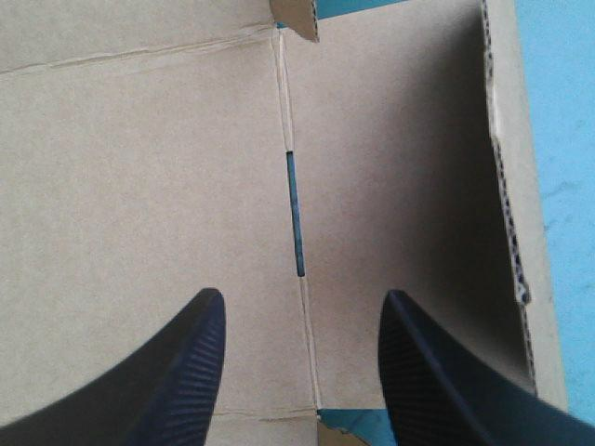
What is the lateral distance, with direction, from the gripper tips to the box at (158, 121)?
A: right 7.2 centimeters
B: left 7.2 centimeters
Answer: B
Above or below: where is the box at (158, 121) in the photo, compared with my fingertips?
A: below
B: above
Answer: B
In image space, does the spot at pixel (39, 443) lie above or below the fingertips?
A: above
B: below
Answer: B
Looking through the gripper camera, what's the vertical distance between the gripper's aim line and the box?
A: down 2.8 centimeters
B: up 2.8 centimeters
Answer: B
